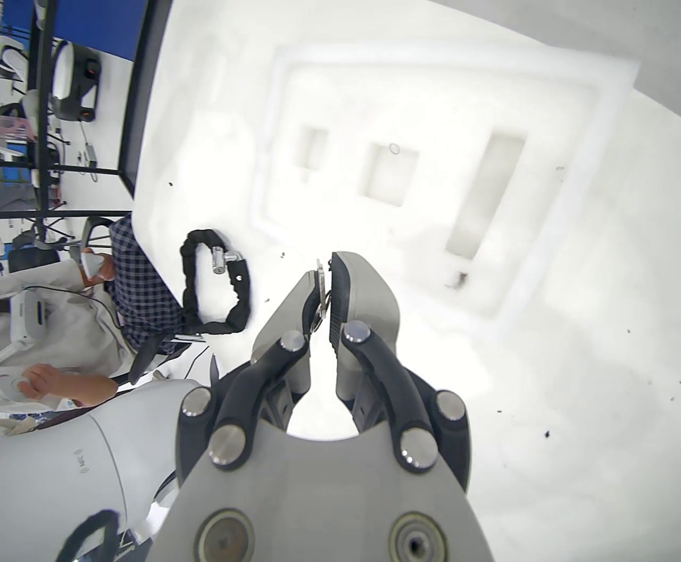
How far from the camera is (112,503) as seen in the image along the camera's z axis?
35.3cm

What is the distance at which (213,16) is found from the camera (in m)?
0.35

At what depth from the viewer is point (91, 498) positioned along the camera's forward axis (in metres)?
0.33

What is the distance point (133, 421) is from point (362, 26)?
2.190 ft

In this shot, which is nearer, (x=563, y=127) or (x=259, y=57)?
(x=563, y=127)

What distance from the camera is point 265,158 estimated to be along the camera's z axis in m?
0.30

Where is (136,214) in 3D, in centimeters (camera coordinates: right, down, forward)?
(-47.7, -13.0, 60.2)

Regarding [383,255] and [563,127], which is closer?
[563,127]

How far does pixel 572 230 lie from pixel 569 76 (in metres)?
0.10

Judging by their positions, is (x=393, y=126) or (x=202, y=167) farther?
(x=202, y=167)

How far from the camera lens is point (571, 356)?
0.19 metres

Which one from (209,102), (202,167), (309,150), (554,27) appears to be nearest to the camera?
(554,27)

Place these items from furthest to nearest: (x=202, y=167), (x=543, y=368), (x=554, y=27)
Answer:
(x=202, y=167) > (x=543, y=368) > (x=554, y=27)

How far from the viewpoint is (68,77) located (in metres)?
2.00

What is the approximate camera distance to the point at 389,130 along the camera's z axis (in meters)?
0.22

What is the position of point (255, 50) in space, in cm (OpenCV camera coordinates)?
(-10.1, -28.6, 32.0)

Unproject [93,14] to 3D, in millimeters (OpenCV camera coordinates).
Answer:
(-1311, -1394, 1191)

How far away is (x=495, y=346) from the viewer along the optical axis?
22.6cm

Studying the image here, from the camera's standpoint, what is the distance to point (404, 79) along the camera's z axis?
0.675ft

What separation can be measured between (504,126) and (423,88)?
0.07 m

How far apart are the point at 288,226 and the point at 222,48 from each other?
0.30m

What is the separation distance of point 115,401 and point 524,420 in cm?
63.4

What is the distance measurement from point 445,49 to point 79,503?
2.305 feet
